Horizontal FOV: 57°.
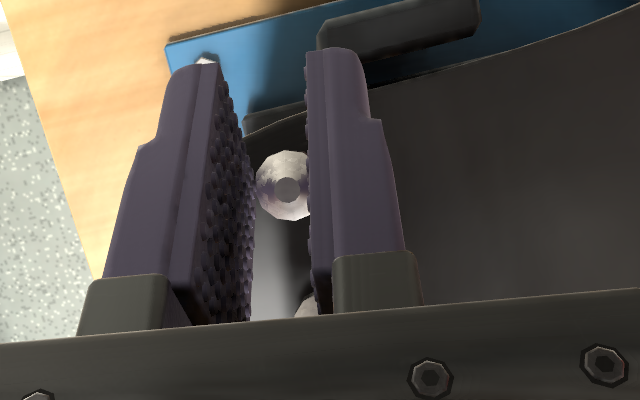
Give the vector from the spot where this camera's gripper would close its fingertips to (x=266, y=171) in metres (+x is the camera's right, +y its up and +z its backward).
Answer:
(-0.003, -0.009, -0.008)

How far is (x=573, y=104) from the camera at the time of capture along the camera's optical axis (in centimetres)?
13.8

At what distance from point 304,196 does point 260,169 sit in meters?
0.013

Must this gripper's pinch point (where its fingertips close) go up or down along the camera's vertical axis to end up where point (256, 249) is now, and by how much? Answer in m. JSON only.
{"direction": "down", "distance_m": 0.028}

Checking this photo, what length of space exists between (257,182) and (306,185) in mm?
13

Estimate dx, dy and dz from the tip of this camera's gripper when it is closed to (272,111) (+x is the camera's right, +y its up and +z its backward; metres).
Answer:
(-0.009, 0.018, -0.100)

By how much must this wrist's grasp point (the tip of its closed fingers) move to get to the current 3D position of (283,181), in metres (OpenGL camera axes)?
(0.001, -0.012, -0.004)

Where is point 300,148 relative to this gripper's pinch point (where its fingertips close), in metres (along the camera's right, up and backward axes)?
(0.004, -0.004, -0.013)

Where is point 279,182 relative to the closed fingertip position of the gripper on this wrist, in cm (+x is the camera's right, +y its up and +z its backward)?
(0.0, -1.2, -0.4)

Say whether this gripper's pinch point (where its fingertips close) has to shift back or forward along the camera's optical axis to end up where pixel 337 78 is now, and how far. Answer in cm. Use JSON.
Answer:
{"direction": "back", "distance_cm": 2.3}

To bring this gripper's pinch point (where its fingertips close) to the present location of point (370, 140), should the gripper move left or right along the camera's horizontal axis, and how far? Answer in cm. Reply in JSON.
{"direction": "right", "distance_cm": 1.7}

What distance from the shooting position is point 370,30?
0.141 metres

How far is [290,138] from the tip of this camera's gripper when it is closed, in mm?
13

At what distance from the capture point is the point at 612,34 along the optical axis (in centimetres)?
13.5

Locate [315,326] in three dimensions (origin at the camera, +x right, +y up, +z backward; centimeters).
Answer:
(-0.1, -1.4, -6.8)

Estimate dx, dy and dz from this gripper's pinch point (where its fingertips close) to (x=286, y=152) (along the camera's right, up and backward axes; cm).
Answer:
(0.1, -0.5, -0.8)

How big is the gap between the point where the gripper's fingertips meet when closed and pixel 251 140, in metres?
0.015

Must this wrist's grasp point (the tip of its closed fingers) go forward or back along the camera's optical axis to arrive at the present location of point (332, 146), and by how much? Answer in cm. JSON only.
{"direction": "back", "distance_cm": 3.4}

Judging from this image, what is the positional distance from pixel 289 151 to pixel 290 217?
0.016 metres

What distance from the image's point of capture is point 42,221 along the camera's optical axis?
1182mm
